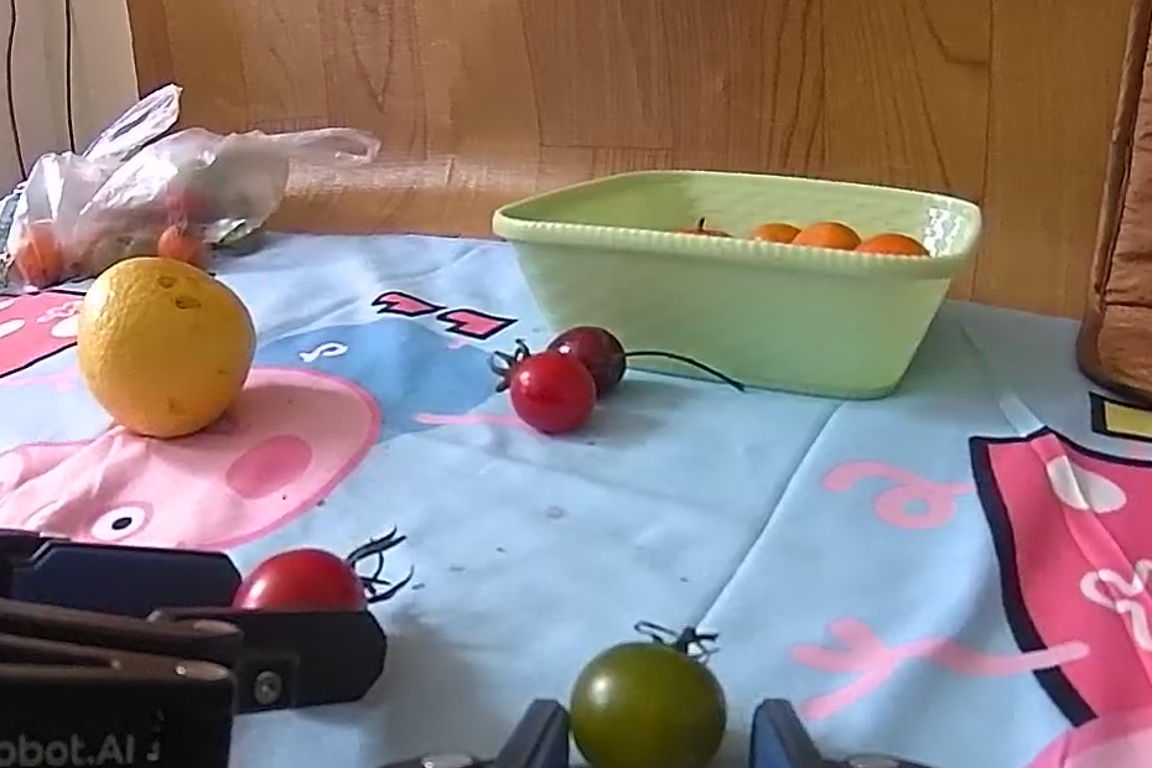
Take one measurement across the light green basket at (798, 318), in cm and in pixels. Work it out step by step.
Actual span ≈ 14.8 cm
Opposite edges: (516, 252), (940, 301)
Apparent span = √((940 − 516)² + (301 − 252)²) = 427 px
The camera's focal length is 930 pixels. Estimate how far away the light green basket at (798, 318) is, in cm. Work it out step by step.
Depth = focal length × actual span / apparent span = 930 × 14.8 / 427 = 32.2 cm
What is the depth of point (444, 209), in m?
0.563
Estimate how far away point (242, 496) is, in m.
0.258
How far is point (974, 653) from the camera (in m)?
0.189
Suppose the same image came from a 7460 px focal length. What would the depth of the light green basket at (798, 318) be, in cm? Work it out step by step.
Depth = focal length × actual span / apparent span = 7460 × 14.8 / 427 = 258.6 cm
